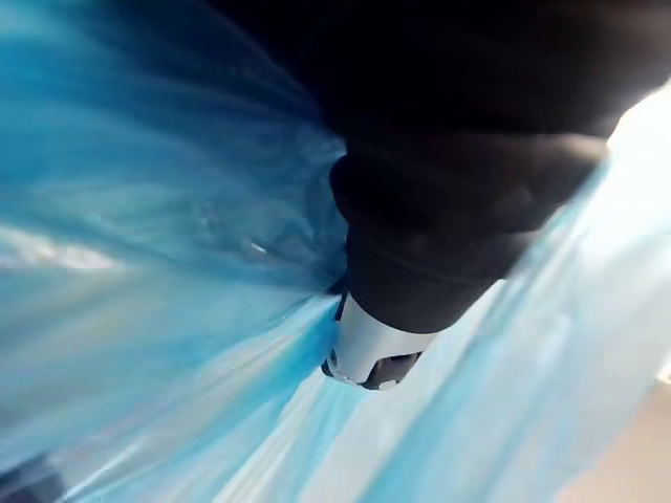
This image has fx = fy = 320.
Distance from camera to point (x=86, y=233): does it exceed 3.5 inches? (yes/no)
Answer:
yes
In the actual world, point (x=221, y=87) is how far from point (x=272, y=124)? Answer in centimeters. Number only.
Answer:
1.9
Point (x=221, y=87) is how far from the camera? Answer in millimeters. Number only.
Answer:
102
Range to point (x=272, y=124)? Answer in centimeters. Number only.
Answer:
11.3
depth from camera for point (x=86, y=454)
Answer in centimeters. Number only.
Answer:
17.3
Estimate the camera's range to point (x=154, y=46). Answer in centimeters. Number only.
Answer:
9.0
